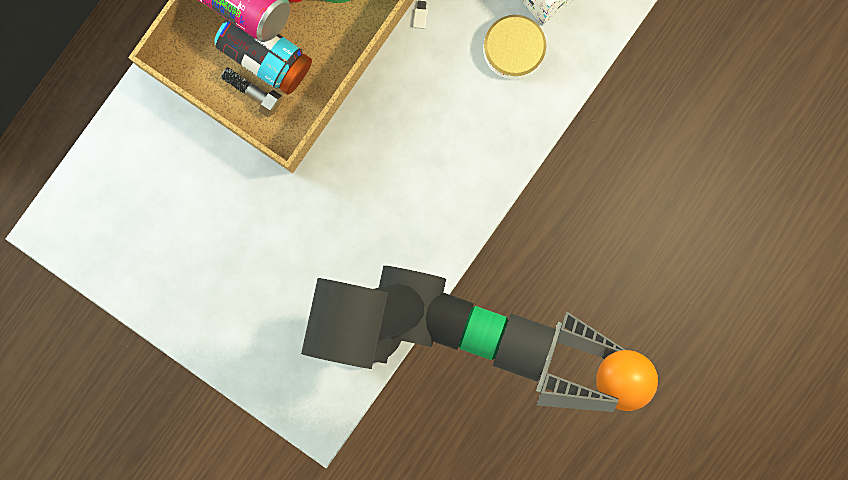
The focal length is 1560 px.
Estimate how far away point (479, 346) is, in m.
1.755
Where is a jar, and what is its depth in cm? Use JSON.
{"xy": [265, 57], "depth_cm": 208.7}
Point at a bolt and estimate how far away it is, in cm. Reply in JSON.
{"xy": [253, 92], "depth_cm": 212.3}
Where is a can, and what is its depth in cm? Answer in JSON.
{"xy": [514, 47], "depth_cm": 212.0}
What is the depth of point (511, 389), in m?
2.939
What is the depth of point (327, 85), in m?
2.149
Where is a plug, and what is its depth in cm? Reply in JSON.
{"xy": [420, 15], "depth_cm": 215.1}
